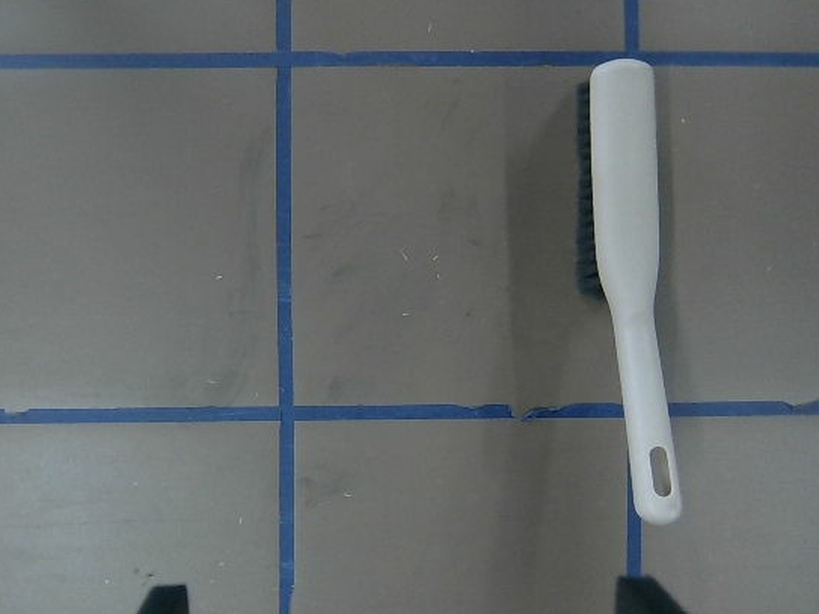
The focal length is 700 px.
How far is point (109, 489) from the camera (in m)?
0.474
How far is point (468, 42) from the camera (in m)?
0.468
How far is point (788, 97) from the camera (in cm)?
47.1
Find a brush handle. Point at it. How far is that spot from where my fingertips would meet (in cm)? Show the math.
Where the fingertips would meet: at (397, 596), depth ≈ 16.0 cm
Brush handle: at (622, 85), depth ≈ 41.6 cm
Ahead = object depth − fingertip depth = 41.6 − 16.0 = 25.6 cm
Right of the fingertips ≈ 15.3 cm
Down from the fingertips ≈ -21.2 cm
Distance = √(ahead² + right² + down²) = √(25.6² + 15.3² + (-21.2)²) = 36.6 cm
